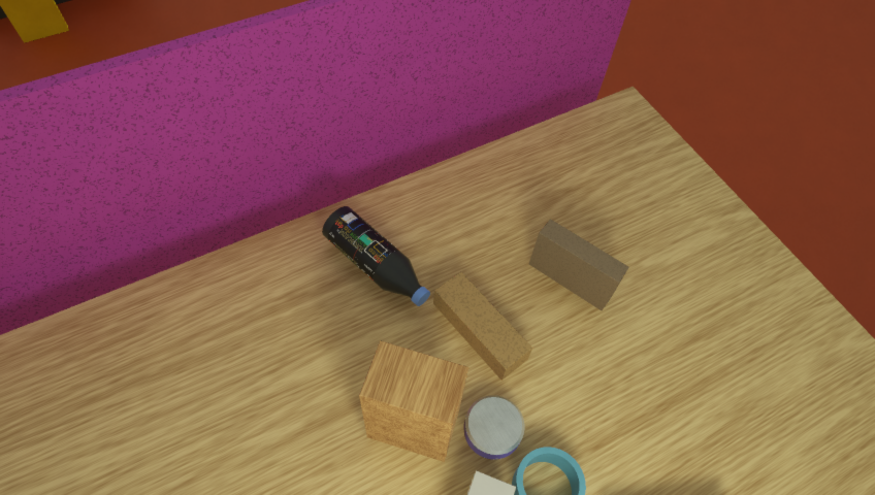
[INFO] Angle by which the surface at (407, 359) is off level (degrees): 0
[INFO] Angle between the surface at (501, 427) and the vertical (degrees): 90
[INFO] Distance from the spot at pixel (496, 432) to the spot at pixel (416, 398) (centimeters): 19.0
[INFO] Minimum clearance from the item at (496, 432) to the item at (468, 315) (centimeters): 3.6
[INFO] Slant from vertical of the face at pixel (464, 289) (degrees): 90
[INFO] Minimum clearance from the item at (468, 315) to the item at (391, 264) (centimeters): 0.6
